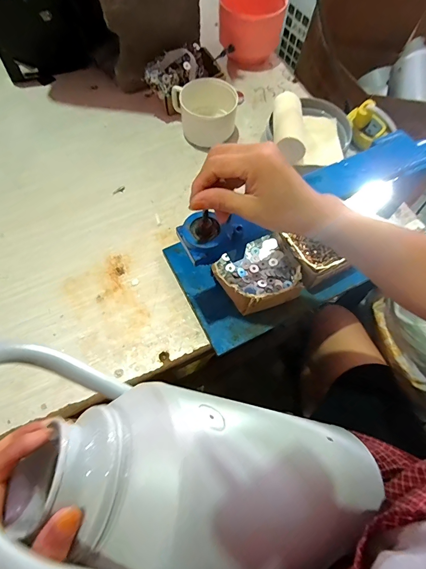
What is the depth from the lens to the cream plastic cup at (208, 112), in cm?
64.9
